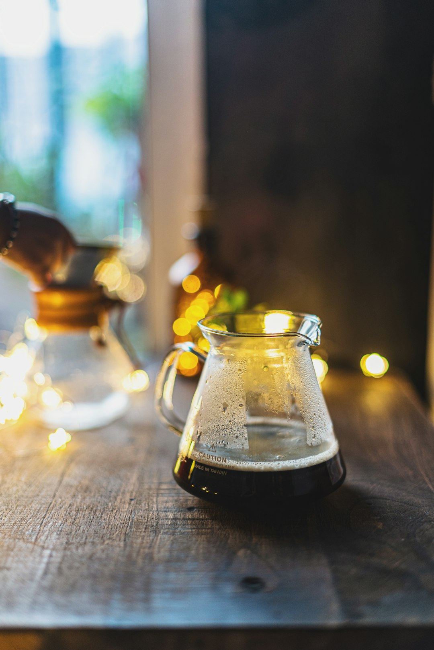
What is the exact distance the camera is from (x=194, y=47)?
4.15ft

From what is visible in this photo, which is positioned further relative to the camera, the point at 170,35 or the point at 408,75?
the point at 170,35

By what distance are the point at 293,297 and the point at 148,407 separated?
1.62 ft

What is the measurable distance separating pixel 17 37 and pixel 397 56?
940mm

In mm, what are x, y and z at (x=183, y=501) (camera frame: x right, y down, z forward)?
(-36, 191, 553)

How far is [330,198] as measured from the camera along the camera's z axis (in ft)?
3.85

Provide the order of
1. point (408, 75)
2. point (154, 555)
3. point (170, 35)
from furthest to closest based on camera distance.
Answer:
point (170, 35)
point (408, 75)
point (154, 555)

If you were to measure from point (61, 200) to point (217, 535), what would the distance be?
45.4 inches

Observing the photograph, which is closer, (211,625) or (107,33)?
(211,625)

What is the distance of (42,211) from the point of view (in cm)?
69

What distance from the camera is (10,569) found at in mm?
432

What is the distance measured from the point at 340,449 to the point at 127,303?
40 centimetres

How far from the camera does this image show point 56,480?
0.61 m

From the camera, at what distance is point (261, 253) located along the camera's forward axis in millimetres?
1236

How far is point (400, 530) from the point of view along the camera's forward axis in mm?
491

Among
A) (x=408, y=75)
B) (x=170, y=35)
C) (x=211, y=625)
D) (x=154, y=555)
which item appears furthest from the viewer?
(x=170, y=35)

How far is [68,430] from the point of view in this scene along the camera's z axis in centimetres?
77

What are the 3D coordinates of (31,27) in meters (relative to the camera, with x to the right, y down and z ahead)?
(-0.48, -0.76, 1.31)

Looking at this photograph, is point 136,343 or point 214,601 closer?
point 214,601

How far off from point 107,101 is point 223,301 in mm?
761

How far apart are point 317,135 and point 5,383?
845 millimetres

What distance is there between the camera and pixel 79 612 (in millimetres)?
380

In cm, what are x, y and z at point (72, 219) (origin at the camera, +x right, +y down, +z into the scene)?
(-40, -29, 142)
